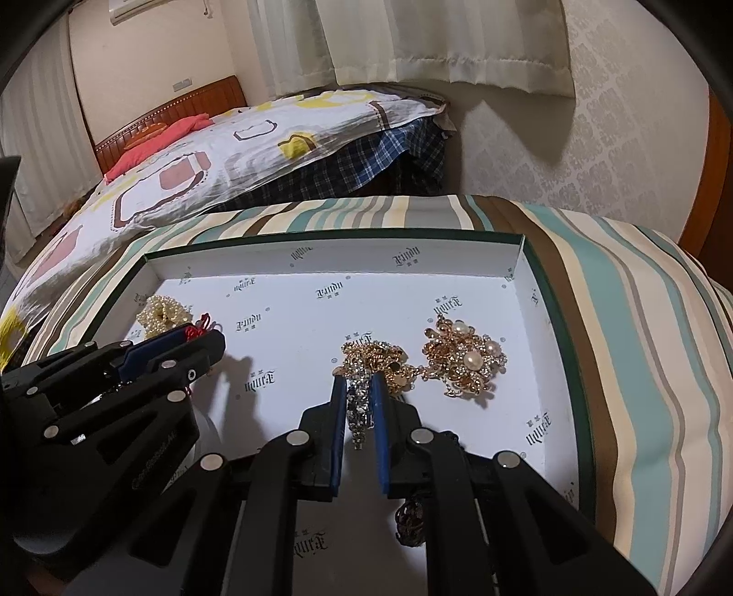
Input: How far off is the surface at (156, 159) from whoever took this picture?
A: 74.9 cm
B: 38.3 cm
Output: A
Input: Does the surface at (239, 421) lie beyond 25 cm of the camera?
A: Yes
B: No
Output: B
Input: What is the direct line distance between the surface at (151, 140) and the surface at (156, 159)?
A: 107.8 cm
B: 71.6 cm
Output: A
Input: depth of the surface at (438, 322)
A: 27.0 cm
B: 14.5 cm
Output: B
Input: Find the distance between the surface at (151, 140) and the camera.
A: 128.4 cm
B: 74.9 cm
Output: A
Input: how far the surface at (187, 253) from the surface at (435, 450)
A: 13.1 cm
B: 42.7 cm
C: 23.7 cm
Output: C
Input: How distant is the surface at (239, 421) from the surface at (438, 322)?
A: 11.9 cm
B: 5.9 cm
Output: A
